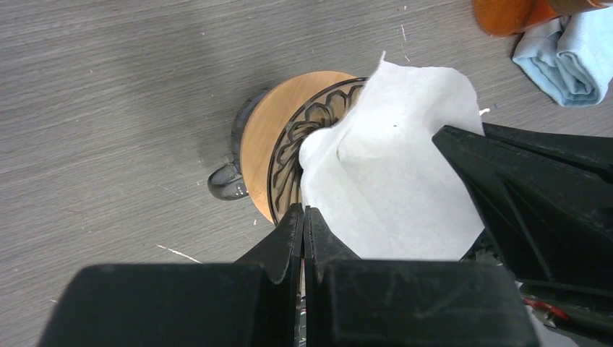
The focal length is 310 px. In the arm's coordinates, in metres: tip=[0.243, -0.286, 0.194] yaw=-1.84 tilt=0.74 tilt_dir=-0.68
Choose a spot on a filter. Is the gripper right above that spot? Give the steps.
Filter: at (390, 158)
Where the gripper would land: (278, 191)
Offset right in the picture ≈ 0.055 m
Offset up in the picture ≈ 0.021 m
Picture right, in the arm's axes = (cos(yaw), sin(yaw)) = (cos(-1.84), sin(-1.84)) = (-0.266, -0.964)
Picture up, in the arm's axes = (-sin(yaw), cos(yaw)) = (0.964, -0.266)
Move = offset right × picture right + offset up × picture up = 0.055 × (-0.266, -0.964) + 0.021 × (0.964, -0.266) = (0.006, -0.059) m
Target = tip + move = (0.243, -0.286) + (0.006, -0.059) = (0.249, -0.345) m
Distance to move = √(0.006² + (-0.059)²) = 0.059 m
Lined up (within 0.02 m)? 0.059 ≥ 0.02, so no
